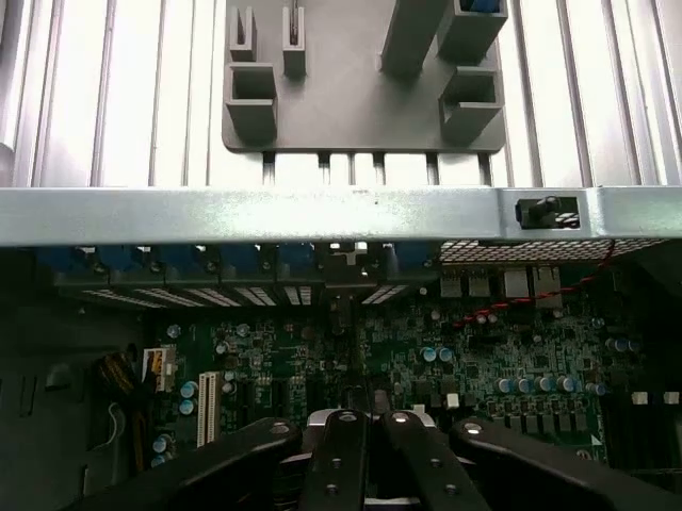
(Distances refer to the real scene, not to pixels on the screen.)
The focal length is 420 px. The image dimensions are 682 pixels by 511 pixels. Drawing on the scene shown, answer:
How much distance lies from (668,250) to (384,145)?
0.595 feet

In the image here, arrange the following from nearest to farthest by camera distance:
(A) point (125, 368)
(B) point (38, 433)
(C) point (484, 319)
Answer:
1. (B) point (38, 433)
2. (A) point (125, 368)
3. (C) point (484, 319)

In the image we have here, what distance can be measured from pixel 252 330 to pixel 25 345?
0.409 feet

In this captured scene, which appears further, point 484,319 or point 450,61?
point 450,61

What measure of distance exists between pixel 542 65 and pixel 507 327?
21.7 centimetres

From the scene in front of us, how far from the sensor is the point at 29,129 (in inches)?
11.52

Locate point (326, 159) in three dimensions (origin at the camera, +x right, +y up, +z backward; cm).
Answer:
(-1.0, 7.4, -30.5)

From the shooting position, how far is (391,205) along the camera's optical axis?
0.120 metres

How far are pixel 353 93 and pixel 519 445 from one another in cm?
27.4

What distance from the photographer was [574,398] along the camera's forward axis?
26.1 cm

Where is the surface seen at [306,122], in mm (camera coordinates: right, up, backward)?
(-24, 100, -302)

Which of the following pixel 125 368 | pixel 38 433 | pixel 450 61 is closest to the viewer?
pixel 38 433

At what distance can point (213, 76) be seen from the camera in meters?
0.312

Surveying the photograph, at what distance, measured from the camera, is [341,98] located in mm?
308

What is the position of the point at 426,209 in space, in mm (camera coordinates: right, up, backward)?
(25, 15, -121)

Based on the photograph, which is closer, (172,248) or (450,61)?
(172,248)

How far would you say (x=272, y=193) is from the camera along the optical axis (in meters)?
0.118

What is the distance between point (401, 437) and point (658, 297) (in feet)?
0.845

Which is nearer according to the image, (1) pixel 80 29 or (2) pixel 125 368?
(2) pixel 125 368

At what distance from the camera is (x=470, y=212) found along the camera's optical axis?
0.398 feet

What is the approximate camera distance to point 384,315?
0.864ft

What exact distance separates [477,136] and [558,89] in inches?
3.34

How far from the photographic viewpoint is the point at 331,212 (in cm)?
11.8
